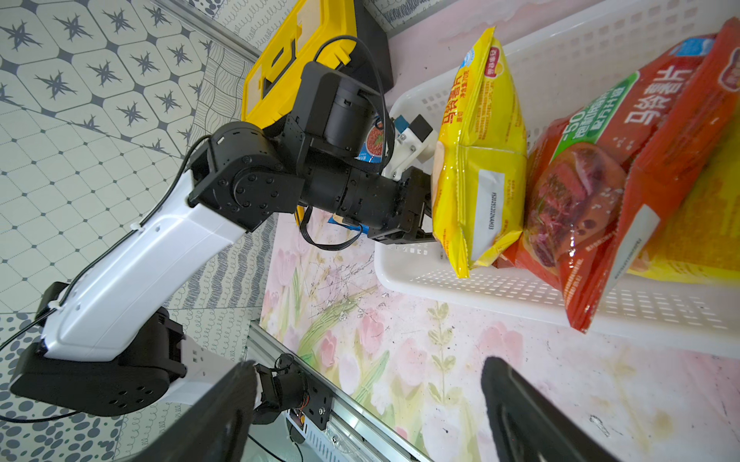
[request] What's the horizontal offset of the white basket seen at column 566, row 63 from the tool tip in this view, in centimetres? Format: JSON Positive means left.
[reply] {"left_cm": -21.3}
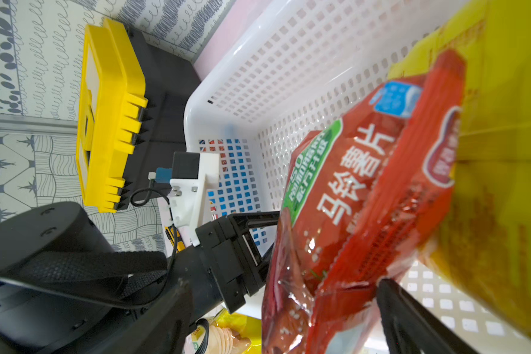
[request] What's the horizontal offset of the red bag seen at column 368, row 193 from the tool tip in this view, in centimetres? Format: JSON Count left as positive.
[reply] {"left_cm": -3.0}
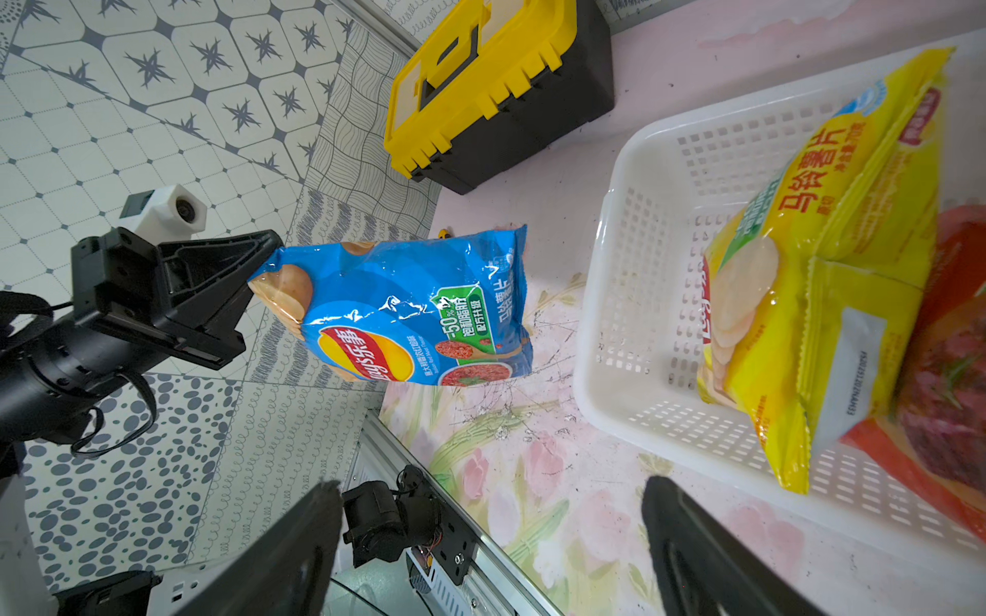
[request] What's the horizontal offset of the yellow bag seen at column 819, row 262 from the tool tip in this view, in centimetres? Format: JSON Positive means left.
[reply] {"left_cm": -14.4}
